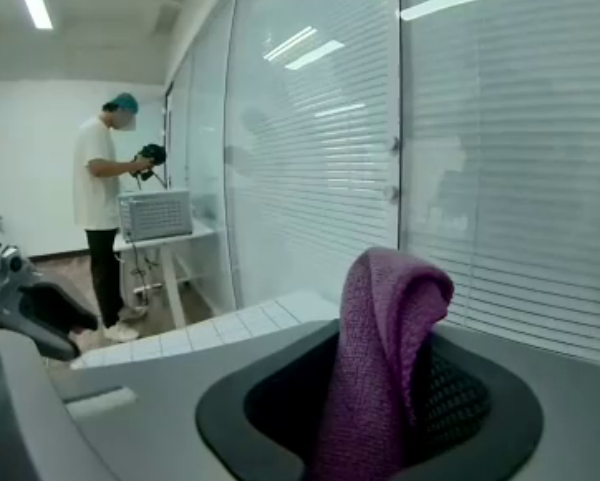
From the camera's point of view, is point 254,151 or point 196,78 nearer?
point 254,151

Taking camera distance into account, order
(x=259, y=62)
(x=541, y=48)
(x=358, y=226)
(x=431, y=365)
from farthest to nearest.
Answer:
(x=259, y=62)
(x=358, y=226)
(x=541, y=48)
(x=431, y=365)

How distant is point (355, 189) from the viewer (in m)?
0.615

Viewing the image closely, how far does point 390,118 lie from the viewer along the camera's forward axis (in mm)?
481

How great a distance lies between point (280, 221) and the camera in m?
0.972

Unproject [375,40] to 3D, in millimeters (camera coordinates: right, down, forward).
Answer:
(155, -473, 461)

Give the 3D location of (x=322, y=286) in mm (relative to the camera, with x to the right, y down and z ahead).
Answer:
(70, 150, 827)

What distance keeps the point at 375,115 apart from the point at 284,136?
0.416 meters

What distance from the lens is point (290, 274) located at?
3.259 ft

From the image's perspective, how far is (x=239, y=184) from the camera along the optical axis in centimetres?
126.6

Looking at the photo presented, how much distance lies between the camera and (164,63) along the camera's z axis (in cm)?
336.5

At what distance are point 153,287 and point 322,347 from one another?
2.674 meters

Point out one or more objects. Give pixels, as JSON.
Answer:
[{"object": "person", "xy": [103, 203]}, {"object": "cloth", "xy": [377, 410]}]

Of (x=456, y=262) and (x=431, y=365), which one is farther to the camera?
(x=456, y=262)

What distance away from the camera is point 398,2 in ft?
1.255

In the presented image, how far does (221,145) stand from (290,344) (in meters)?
1.511

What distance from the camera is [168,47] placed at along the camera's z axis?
10.567 ft

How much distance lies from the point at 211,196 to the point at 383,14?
5.000 feet
